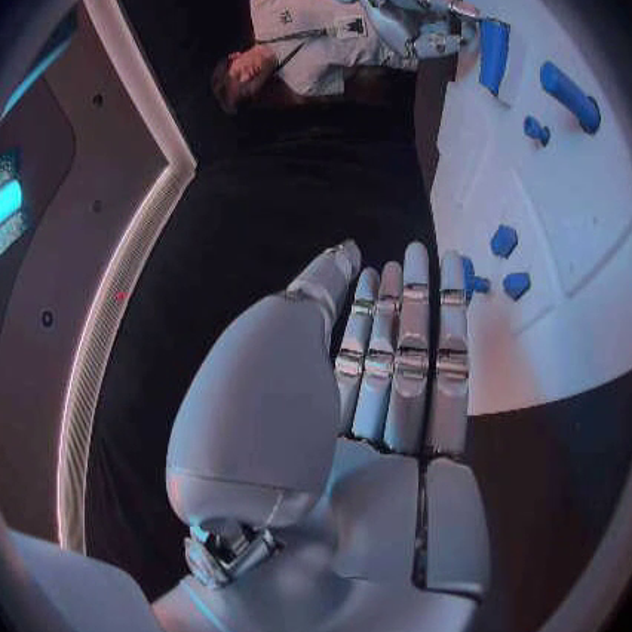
From the lens, the point at (174, 152) is about one hundred twenty-five centimetres away.
The photo places the point at (328, 125) at a depth of one hundred two centimetres.
Measured point to point, the point at (209, 220) and the point at (298, 141) are seventy centimetres apart.
